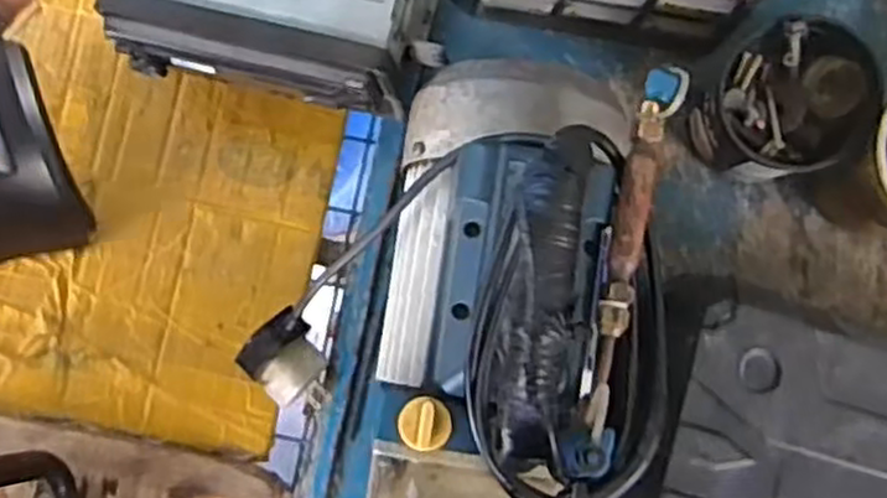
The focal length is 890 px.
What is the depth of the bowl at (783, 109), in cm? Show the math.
Opposite edges: (689, 110), (879, 110)
True size ~ 12.9 cm
Apparent size = 879 - 689 = 190 px
Distance from the camera = focal length * true size / apparent size = 890 * 12.9 / 190 = 60.4 cm
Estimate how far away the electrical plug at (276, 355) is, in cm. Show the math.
Opposite edges: (254, 381), (310, 325)
True size ~ 5.2 cm
Apparent size = sqrt((310 - 254)**2 + (381 - 325)**2) = 79 px
Distance from the camera = focal length * true size / apparent size = 890 * 5.2 / 79 = 58.6 cm
